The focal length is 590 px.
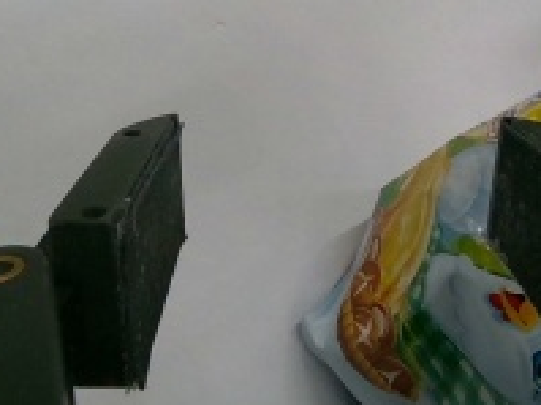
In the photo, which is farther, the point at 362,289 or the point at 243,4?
the point at 243,4

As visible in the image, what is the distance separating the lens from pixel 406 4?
0.273 m

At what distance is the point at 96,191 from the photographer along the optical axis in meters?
0.079

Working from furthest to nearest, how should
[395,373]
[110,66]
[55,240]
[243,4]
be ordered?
[243,4]
[110,66]
[395,373]
[55,240]

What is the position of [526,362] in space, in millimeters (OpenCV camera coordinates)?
(54, 34, 127)

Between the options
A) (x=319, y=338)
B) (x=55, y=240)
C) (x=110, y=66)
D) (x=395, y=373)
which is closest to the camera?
(x=55, y=240)

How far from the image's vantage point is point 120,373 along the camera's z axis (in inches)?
3.07

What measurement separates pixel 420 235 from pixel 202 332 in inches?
2.85

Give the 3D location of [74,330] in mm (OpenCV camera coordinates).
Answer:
(-25, 16, 76)

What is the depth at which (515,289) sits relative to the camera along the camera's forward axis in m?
0.131

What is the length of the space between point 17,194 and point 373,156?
130 millimetres

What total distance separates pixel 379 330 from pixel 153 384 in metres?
0.066

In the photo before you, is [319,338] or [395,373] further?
[319,338]

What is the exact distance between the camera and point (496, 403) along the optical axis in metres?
0.136

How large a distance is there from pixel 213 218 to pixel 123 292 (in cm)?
12.3

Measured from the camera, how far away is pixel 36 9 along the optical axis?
0.662 feet

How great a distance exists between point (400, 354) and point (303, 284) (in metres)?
0.052

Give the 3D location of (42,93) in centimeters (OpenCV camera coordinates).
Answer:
(-7.5, -3.6, 19.2)

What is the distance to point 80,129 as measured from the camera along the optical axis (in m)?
0.192

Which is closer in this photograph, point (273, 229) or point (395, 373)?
point (395, 373)

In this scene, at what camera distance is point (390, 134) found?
0.240 m

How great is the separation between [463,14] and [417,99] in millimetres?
67

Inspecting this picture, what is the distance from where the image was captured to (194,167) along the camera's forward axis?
0.203 metres
